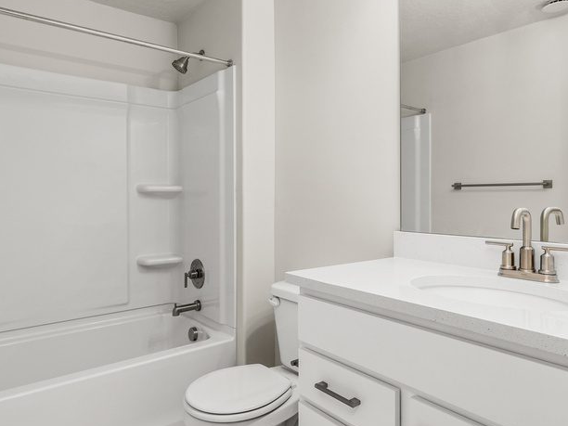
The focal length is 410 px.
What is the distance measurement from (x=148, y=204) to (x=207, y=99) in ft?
2.53

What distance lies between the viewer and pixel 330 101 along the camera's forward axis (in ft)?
5.99

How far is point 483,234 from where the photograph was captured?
1307 millimetres

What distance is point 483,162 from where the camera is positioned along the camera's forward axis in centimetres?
133

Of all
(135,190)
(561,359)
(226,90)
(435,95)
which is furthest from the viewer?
(135,190)

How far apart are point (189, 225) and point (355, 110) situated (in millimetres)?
1305

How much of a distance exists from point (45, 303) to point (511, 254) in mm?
2244

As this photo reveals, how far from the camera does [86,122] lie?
236cm

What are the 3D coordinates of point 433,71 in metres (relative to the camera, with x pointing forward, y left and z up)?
(1.45, -0.53, 0.51)

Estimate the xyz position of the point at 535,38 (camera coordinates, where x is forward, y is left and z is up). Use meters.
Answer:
(1.19, -0.74, 0.51)

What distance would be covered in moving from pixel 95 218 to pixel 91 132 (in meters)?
0.50

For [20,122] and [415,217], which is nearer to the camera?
[415,217]

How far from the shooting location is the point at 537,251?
3.84 ft

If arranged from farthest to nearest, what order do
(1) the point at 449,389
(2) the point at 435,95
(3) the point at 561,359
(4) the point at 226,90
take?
(4) the point at 226,90, (2) the point at 435,95, (1) the point at 449,389, (3) the point at 561,359

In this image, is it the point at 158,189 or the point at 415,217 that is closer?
the point at 415,217

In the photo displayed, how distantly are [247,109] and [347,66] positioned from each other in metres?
0.59

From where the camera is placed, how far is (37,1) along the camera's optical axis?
2.27 m

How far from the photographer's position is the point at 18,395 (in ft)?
5.17

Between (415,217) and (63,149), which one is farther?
(63,149)

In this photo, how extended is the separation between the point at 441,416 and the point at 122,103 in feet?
7.68

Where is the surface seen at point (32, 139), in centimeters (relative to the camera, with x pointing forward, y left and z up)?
(221, 134, 39)

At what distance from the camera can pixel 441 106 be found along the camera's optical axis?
144cm

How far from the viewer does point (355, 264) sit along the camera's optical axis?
1.36 metres
